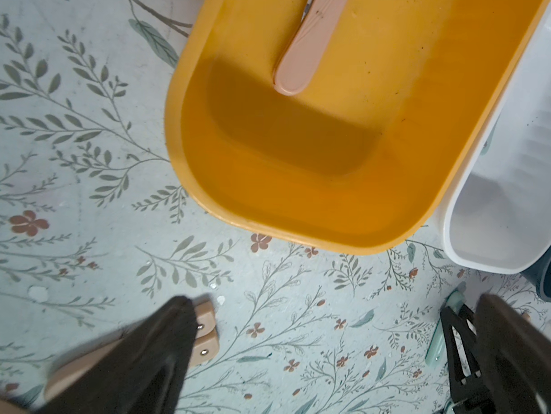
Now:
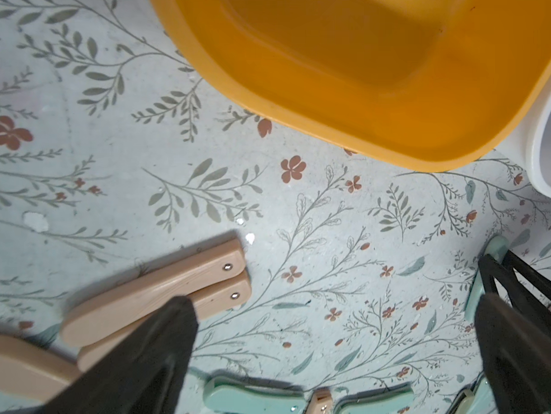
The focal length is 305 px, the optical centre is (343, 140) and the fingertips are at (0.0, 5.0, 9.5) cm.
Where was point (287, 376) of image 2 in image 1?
out of view
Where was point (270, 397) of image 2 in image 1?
out of view
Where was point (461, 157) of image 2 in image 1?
[390, 241]
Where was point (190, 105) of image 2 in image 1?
[180, 195]
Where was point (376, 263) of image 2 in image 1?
[330, 317]
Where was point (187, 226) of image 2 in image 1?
[167, 292]
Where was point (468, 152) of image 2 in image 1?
[396, 236]
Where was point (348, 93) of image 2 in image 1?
[308, 183]
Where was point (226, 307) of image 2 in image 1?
[196, 363]
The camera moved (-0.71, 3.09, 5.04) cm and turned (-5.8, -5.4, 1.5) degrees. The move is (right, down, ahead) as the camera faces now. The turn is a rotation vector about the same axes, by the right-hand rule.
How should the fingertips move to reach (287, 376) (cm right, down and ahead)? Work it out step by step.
Same point in image 1: out of view, so can't triangulate
Depth ≈ 25.8 cm
Right of the camera ≈ -4.6 cm
Down from the camera ≈ 18.8 cm
Offset = (right, down, depth) − fingertips = (-4.6, 18.8, 25.8) − (0.0, 5.0, 9.5) = (-4.6, 13.8, 16.3) cm
Would the fingertips close on that exact spot? no
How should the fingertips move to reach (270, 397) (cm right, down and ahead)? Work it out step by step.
Same point in image 1: out of view, so can't triangulate
Depth ≈ 24.8 cm
Right of the camera ≈ -5.9 cm
Down from the camera ≈ 19.7 cm
Offset = (right, down, depth) − fingertips = (-5.9, 19.7, 24.8) − (0.0, 5.0, 9.5) = (-5.9, 14.7, 15.3) cm
Would the fingertips close on that exact spot? no
